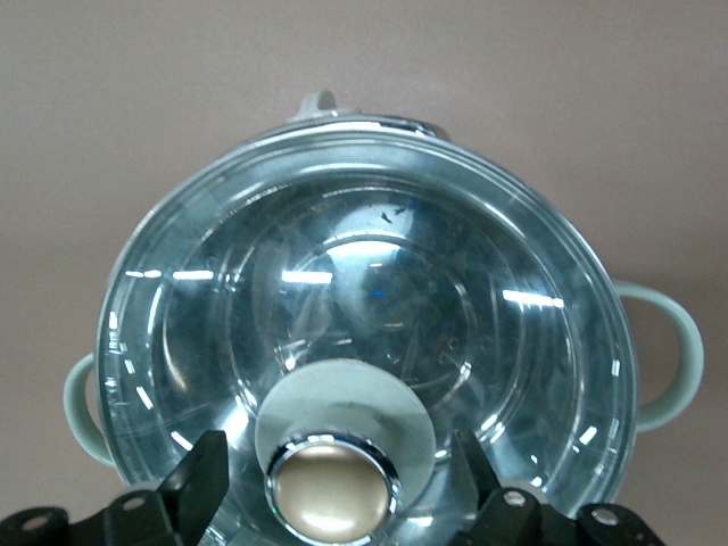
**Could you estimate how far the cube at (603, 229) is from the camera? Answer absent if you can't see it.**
absent

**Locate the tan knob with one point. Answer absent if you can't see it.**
(331, 493)

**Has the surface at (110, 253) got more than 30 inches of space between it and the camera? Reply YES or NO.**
NO

